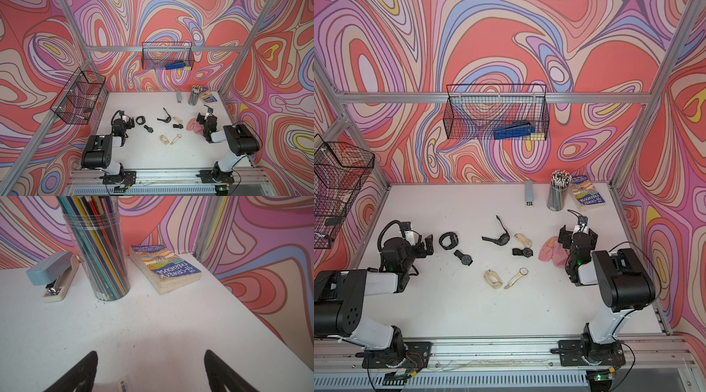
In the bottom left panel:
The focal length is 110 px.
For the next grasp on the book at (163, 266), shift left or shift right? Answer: For the book at (163, 266), it's right.
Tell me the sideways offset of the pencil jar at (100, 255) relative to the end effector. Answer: My estimate is 8.5 centimeters left.
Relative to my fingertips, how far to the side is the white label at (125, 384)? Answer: Roughly 3.5 centimeters left for the white label at (125, 384).
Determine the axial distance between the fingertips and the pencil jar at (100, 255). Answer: Estimated 12.2 centimeters.
